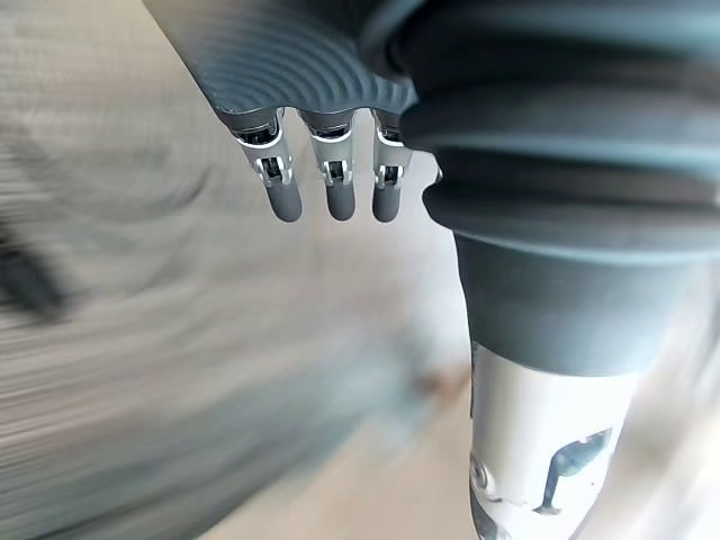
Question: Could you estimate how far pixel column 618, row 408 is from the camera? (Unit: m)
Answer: 0.069 meters.

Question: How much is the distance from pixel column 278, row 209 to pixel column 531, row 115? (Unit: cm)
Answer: 14.6 centimeters.

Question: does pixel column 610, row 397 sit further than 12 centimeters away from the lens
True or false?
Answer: False.

